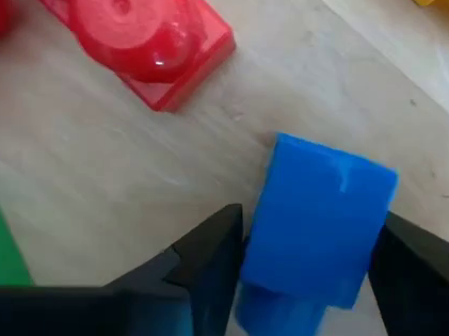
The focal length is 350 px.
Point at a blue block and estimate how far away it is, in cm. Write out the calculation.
Position in the image: (326, 196)
Edges: (296, 298), (340, 151)
Apparent size = √((340 − 296)² + (298 − 151)²) = 153 px
True size ≈ 3.8 cm
Depth = focal length × true size ÷ apparent size = 350 × 3.8 ÷ 153 = 8.7 cm
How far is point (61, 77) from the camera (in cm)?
10.9
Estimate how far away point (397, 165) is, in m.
0.115
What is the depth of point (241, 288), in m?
0.095
